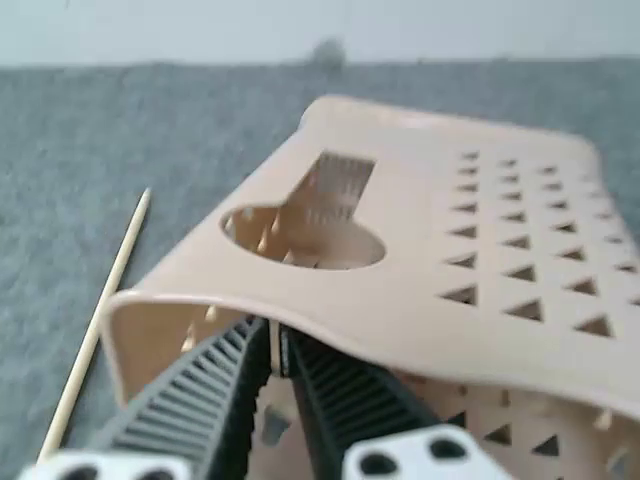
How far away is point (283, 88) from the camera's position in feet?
1.26

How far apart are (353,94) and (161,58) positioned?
6.93 inches

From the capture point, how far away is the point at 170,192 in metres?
0.29

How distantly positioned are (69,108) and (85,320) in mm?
211

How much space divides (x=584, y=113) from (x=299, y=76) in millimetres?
237

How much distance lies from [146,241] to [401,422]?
0.700 ft

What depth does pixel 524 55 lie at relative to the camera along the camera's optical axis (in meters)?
0.42

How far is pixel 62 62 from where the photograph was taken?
1.313 ft

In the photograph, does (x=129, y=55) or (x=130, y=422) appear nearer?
(x=130, y=422)

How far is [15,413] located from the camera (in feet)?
0.62

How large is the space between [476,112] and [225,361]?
0.33 meters

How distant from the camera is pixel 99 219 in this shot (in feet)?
0.89

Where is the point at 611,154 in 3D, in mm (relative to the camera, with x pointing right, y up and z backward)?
(212, 63, -328)

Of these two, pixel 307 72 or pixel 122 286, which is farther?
pixel 307 72

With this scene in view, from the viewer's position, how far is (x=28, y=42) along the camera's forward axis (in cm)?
38.9

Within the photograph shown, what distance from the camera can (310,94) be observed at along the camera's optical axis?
377 millimetres

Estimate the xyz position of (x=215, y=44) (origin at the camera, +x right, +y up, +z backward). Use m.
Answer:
(-0.091, 0.173, -0.400)

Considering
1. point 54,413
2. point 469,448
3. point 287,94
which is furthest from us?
point 287,94

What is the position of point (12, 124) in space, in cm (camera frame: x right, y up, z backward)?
(-23.1, 8.8, -34.0)

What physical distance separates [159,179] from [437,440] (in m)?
0.27

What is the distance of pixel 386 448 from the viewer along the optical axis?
7.2 centimetres

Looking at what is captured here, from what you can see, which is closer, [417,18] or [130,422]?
[130,422]

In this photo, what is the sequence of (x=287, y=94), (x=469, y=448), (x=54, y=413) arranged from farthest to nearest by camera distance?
1. (x=287, y=94)
2. (x=54, y=413)
3. (x=469, y=448)
